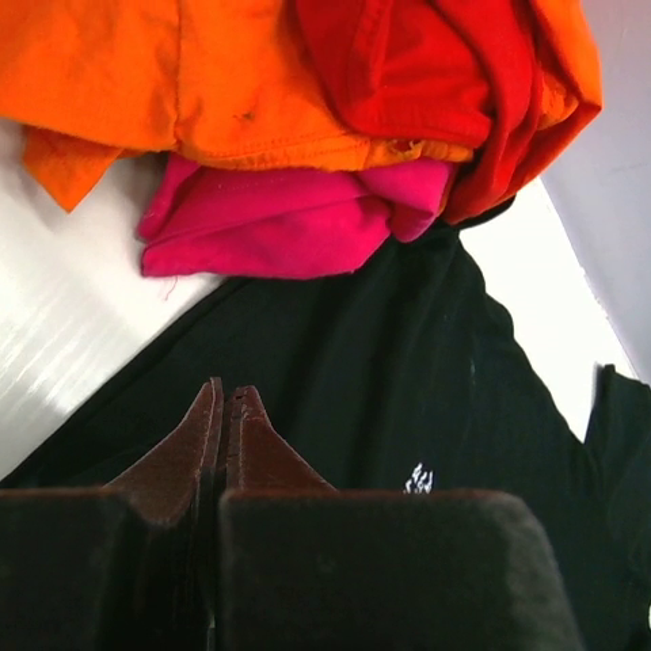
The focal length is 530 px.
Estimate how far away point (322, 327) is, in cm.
30.0
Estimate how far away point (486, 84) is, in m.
0.209
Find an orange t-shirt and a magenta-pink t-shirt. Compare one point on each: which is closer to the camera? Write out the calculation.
Orange t-shirt: at (92, 67), depth ≈ 17.4 cm
Magenta-pink t-shirt: at (282, 224), depth ≈ 23.4 cm
Compare the depths: 17.4 < 23.4
Answer: orange t-shirt
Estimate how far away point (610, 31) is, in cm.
36.7
